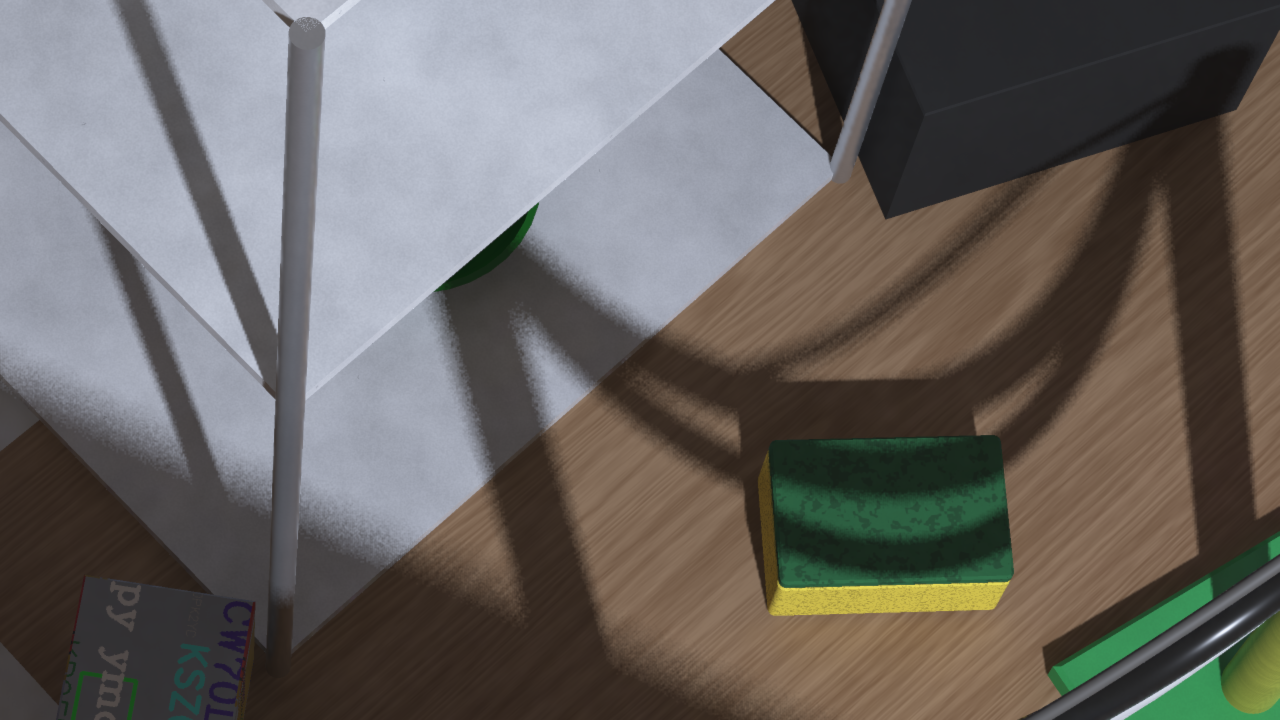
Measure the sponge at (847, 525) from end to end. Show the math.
Real size ≈ 9.3 cm
Edges: (761, 528), (1008, 521)
Apparent size = √((1008 - 761)² + (528 - 521)²) = 247 px
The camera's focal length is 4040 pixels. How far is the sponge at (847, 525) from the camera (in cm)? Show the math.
Distance = focal length · real size / apparent size = 4040 · 9.3 / 247 = 152.1 cm
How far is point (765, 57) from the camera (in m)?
1.64
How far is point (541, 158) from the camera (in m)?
1.31
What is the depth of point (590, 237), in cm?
159.1
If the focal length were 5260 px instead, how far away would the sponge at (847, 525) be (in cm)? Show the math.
Distance = focal length · real size / apparent size = 5260 · 9.3 / 247 = 198.0 cm
